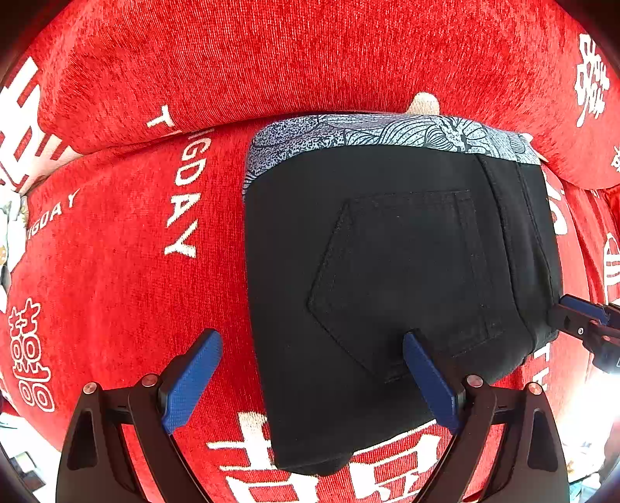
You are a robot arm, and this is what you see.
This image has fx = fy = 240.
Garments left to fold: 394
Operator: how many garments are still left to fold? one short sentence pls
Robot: There are 394 garments left to fold.
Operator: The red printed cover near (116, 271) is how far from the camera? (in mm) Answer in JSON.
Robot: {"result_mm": 228}
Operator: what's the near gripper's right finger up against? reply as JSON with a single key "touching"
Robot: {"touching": "folded black garment"}
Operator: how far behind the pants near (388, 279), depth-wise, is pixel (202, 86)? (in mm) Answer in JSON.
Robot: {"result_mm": 49}
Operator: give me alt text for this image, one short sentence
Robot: Robot grippers at a folded black garment lying on red fabric with white lettering and Chinese characters.
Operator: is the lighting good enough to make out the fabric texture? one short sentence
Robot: Yes, it's brightly lit and the fabric texture is clear.
